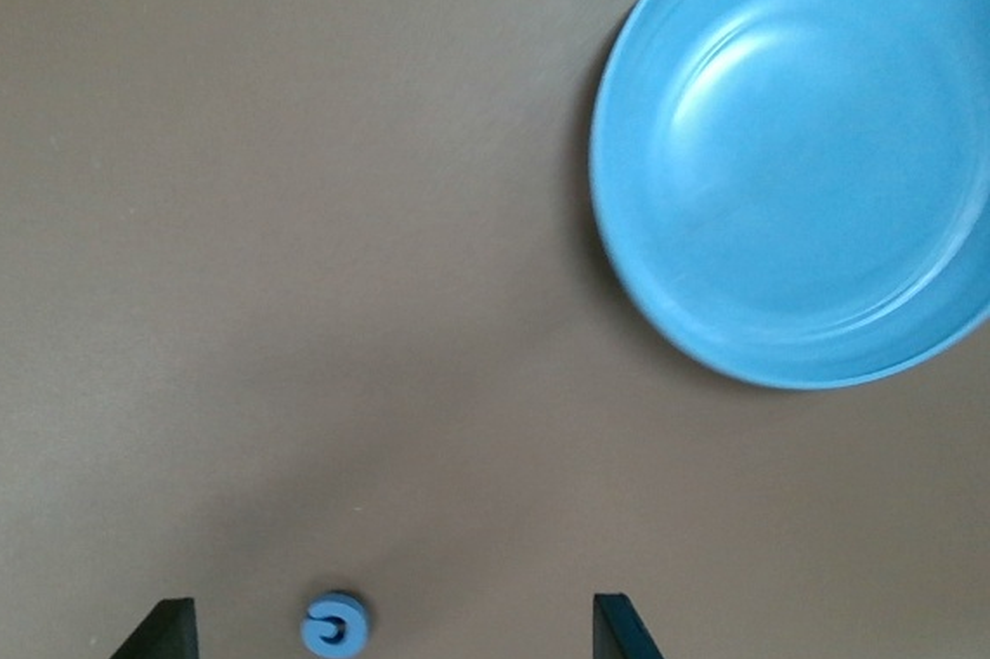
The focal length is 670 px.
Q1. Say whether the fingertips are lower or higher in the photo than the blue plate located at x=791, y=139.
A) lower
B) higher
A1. A

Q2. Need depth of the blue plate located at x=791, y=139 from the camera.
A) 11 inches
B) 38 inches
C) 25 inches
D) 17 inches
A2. A

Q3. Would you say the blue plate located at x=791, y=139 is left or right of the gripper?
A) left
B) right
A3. B

